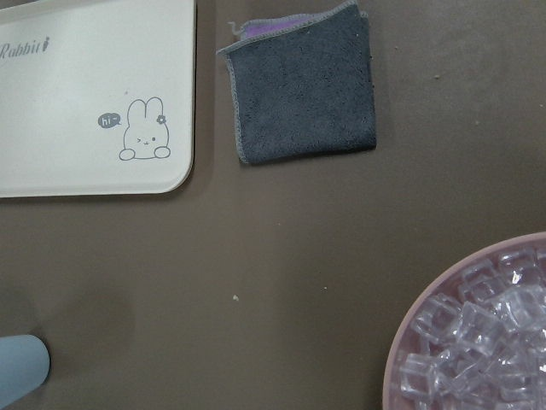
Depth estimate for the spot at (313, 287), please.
Roughly 0.342 metres from the viewpoint.
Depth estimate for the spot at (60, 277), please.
Roughly 0.423 metres from the viewpoint.
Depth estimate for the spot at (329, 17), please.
Roughly 0.343 metres from the viewpoint.
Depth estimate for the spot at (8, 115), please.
Roughly 0.459 metres from the viewpoint.
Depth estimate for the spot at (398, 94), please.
Roughly 0.331 metres from the viewpoint.
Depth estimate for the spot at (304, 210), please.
Roughly 0.349 metres from the viewpoint.
